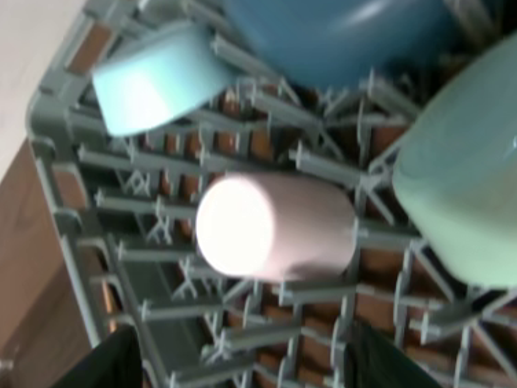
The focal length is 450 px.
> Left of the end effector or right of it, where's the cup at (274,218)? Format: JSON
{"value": "right"}
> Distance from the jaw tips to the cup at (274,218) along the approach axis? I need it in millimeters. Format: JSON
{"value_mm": 139}
